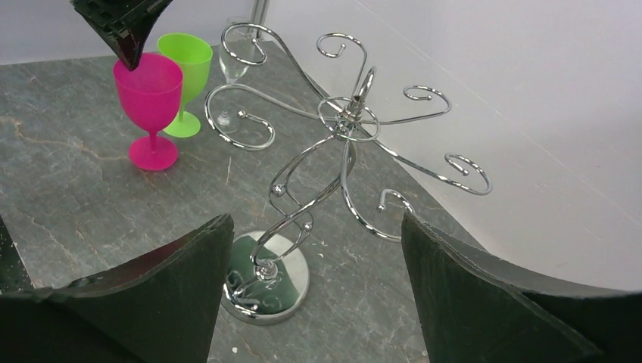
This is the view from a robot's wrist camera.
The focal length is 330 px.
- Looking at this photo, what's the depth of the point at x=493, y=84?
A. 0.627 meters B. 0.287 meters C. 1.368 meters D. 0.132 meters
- A
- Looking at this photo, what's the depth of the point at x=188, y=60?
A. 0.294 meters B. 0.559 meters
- B
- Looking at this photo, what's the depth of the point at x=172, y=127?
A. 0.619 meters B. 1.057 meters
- A
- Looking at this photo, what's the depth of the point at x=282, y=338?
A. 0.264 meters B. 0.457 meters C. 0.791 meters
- B
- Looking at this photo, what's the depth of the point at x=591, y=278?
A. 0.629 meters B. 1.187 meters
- A
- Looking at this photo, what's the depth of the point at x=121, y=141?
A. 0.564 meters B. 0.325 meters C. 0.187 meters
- A
